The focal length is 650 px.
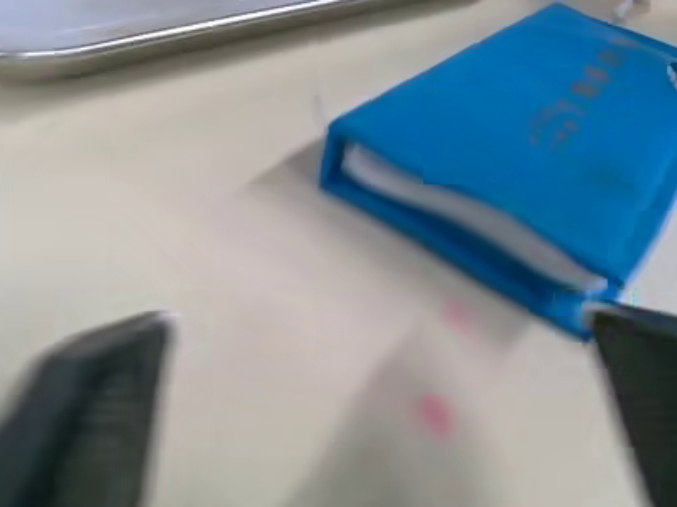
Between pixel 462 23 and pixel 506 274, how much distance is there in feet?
0.585

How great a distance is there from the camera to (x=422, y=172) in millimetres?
165

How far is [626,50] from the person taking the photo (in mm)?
258

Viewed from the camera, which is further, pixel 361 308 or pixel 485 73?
pixel 485 73

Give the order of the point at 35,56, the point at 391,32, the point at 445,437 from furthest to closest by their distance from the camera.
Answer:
the point at 391,32, the point at 35,56, the point at 445,437

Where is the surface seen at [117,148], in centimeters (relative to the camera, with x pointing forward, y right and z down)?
(17.9, -6.1, -2.9)

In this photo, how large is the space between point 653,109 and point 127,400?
20.5 centimetres

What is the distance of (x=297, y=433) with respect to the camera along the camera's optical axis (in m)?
0.123

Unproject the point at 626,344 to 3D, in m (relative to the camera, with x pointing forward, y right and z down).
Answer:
(0.094, 0.041, 0.013)

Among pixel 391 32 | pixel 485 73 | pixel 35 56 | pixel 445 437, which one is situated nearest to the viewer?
pixel 445 437

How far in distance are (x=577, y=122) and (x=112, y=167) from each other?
0.456 ft

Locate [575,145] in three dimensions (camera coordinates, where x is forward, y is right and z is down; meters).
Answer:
(0.191, 0.069, -0.031)

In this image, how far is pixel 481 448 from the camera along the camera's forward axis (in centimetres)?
13.1

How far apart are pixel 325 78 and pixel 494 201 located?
3.83 inches

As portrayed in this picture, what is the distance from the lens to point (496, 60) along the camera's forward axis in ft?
0.746

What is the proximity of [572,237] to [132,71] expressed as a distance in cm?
14.3

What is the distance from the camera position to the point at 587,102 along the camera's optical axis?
0.709 feet

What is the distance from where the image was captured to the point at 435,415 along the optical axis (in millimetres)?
134

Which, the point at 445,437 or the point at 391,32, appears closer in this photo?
the point at 445,437

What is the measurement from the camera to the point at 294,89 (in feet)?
0.728

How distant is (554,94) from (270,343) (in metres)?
0.136

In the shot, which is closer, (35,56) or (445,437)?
(445,437)

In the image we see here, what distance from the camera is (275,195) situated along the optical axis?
18.0cm
